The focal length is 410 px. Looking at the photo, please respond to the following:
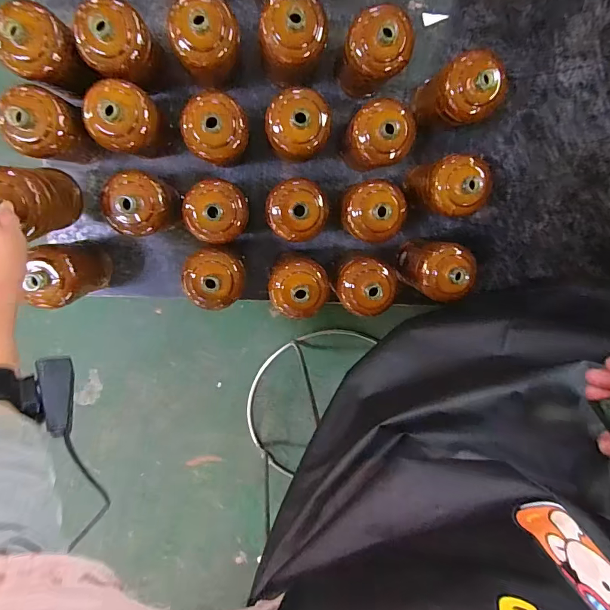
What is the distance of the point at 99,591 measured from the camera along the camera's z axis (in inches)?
8.93

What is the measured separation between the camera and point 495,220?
77.7cm

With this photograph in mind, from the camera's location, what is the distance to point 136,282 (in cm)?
73.9

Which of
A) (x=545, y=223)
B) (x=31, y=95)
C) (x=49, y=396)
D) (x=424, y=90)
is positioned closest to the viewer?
(x=49, y=396)

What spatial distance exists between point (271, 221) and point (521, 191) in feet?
1.63

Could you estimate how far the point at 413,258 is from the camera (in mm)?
691

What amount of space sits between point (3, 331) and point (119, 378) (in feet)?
1.70

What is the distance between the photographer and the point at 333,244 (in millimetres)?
768

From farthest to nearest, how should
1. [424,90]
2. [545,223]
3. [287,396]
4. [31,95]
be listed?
[287,396] → [545,223] → [424,90] → [31,95]

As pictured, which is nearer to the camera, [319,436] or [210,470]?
[319,436]

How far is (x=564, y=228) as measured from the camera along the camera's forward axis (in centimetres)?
80.5

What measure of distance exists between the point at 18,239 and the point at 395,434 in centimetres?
44.3

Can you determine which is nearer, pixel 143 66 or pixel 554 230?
pixel 143 66

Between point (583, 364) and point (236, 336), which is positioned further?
point (236, 336)

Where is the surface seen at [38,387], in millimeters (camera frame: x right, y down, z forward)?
(-244, 75, 378)

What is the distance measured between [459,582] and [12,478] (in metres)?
0.29

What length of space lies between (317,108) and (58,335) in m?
0.66

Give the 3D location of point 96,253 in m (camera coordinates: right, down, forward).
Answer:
(-0.339, -0.084, 0.663)

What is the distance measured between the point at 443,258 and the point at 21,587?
0.59 meters

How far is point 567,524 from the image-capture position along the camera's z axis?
276 mm

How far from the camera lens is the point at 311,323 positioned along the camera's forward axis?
89.1 cm

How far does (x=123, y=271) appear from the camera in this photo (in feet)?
2.37

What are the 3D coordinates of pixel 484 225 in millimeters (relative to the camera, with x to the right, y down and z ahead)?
(339, -151, 776)
